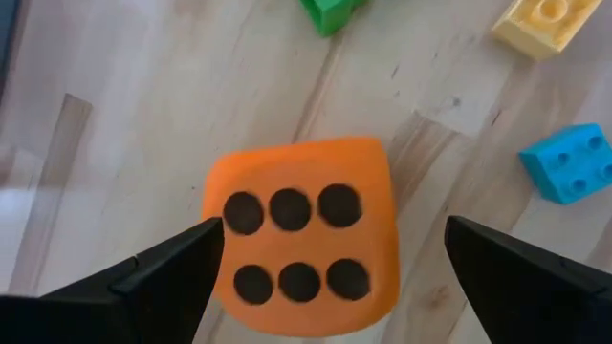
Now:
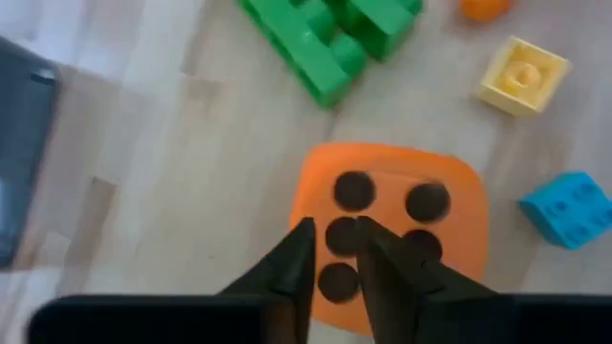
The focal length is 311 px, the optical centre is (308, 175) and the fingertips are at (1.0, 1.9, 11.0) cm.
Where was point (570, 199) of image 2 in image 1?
[575, 151]
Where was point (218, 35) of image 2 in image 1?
out of view
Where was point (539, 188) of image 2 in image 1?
[545, 140]
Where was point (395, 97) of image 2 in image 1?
[402, 29]
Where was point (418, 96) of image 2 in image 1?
[428, 29]
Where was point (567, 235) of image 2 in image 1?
[563, 189]
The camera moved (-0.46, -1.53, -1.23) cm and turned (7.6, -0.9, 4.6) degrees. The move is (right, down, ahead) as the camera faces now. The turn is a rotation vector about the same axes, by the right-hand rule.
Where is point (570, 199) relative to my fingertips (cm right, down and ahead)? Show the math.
Match in image 1: (575, 151)
Lens distortion: small
Corrected for the turn = (575, 151) rotated by (-7.6, 0.9, -4.6) degrees = (581, 171)
Parallax in y = 171 - 199 = -28 px
Pixels from centre = 171 - 175 = -4 px
Depth = (focal length × move down - pixels from centre × move ahead) / parallax = (311 × (-1.53) - (-4) × (-1.23)) / (-28) = (-475.83 - 4.92) / (-28) = -480.75 / (-28) = 17.2 cm
Right of the camera ≈ 14.7 cm
Down from the camera ≈ 1.3 cm
Offset = (right, down, depth) - fingertips = (14.7, 1.3, 17.2) - (1.0, 1.9, 11.0) = (13.7, -0.6, 6.2) cm
If I closed now, would that point be between the fingertips? no
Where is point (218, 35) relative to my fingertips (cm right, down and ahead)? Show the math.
Match in image 1: out of view, so can't triangulate
Estimated depth ≈ 22.4 cm
Right of the camera = (x - centre x) × depth / focal length = (218 - 308) × 22.4 / 311 = -6.5 cm
Down from the camera = (y - centre y) × depth / focal length = (35 - 175) × 22.4 / 311 = -10.1 cm
Offset = (right, down, depth) - fingertips = (-6.5, -10.1, 22.4) - (1.0, 1.9, 11.0) = (-7.5, -12.0, 11.4) cm
If I closed now, would that point be between the fingertips? no
